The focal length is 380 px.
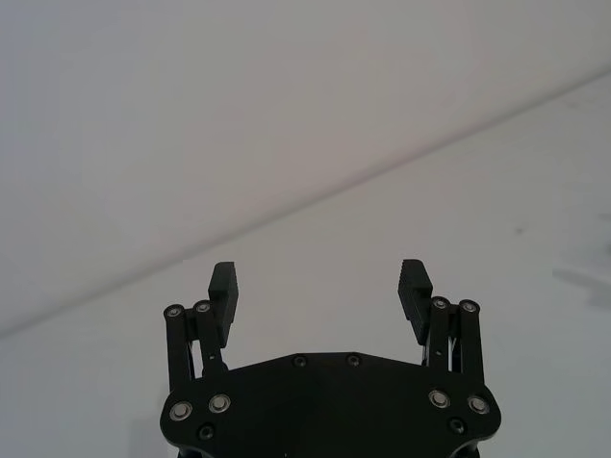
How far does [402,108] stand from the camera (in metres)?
0.45

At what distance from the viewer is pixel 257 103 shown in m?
0.36

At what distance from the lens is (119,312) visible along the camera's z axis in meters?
0.32

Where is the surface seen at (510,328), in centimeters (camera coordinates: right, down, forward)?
(14.3, 7.0, 26.2)

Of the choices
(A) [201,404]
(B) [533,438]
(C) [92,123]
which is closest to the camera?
(A) [201,404]

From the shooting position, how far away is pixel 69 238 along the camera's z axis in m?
0.34

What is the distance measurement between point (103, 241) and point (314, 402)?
1.057 feet

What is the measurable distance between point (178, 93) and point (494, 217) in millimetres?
309

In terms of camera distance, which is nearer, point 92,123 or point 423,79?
point 92,123

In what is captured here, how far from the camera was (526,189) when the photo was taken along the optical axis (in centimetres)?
38.7

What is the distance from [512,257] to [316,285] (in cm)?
16.6

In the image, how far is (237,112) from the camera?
35.7cm

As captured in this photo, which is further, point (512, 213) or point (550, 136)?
point (550, 136)

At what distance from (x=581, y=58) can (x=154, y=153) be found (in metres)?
0.58

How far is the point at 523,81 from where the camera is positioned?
50.1 centimetres

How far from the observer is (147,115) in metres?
0.32

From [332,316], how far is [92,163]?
0.779ft

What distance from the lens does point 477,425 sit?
93mm

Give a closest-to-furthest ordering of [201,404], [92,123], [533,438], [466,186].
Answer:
1. [201,404]
2. [533,438]
3. [92,123]
4. [466,186]

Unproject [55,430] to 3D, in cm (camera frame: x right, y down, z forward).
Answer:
(-16.3, 13.2, 24.4)

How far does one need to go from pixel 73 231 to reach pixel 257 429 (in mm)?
318

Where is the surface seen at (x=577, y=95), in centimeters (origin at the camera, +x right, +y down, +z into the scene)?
(40.6, -19.9, 55.9)
